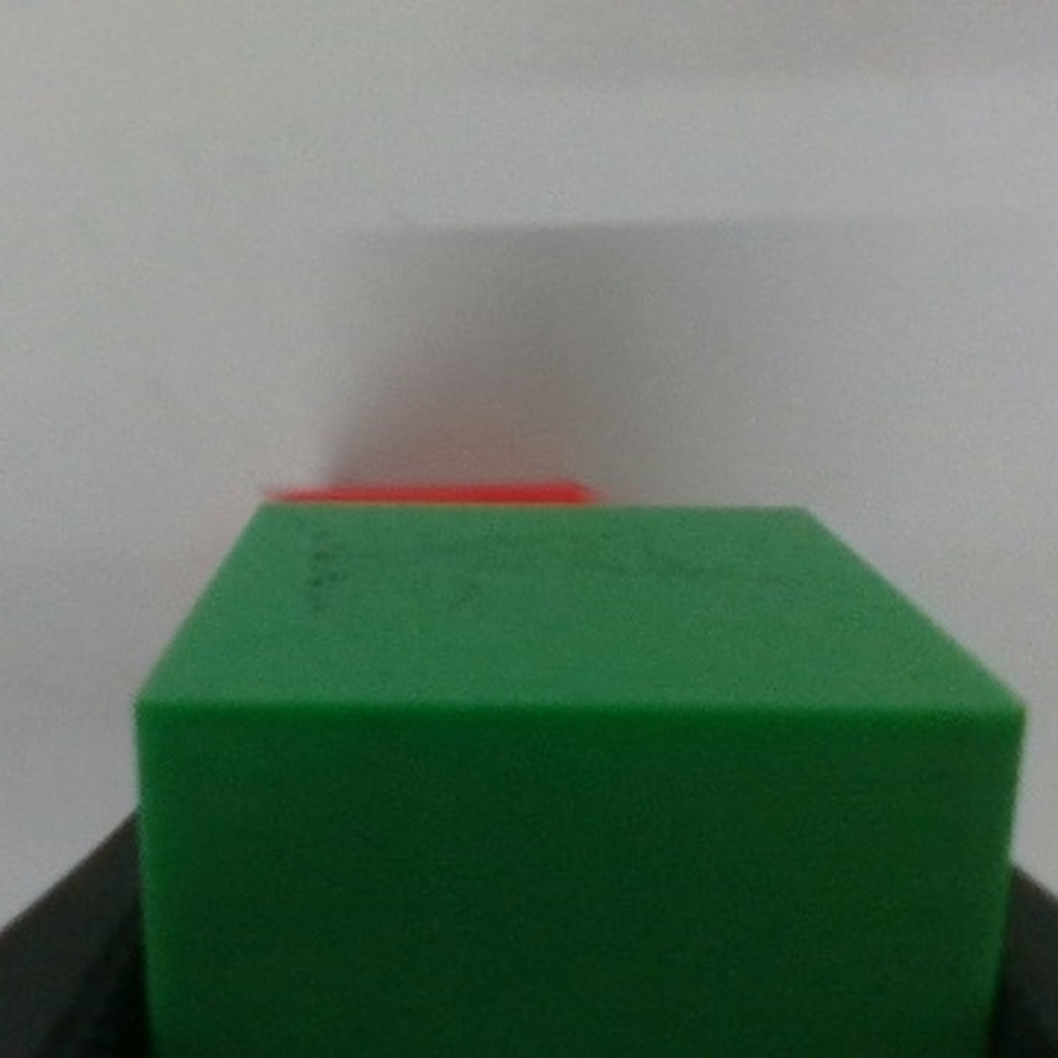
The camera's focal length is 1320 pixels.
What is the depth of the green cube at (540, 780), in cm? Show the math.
Actual span ~ 5.5 cm
Opposite edges: (139, 780), (1018, 780)
Span in the image = 1018 - 139 = 879 px
Depth = focal length * actual span / span in the image = 1320 * 5.5 / 879 = 8.3 cm
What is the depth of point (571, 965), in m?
0.082
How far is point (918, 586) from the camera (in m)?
0.250
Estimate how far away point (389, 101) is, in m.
0.250
